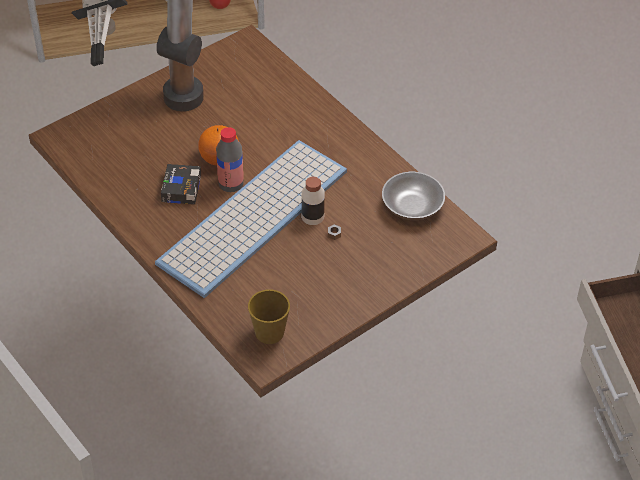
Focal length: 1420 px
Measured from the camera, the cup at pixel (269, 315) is 2.66 metres away.
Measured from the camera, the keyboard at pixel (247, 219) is 2.82 metres away.
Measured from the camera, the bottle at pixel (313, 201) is 2.78 metres away.
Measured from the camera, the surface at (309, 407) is 3.64 metres away.
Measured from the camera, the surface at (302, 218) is 2.84 metres away.
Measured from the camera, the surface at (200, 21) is 4.60 metres away.
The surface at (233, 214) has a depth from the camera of 2.83 metres.
